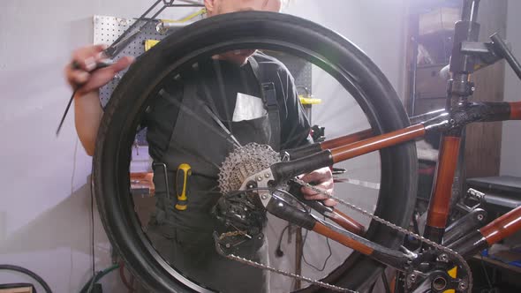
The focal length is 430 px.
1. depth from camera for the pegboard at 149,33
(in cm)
174.4cm.
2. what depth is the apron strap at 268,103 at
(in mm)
1009mm.
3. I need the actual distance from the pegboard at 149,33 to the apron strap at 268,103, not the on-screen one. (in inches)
37.0in.
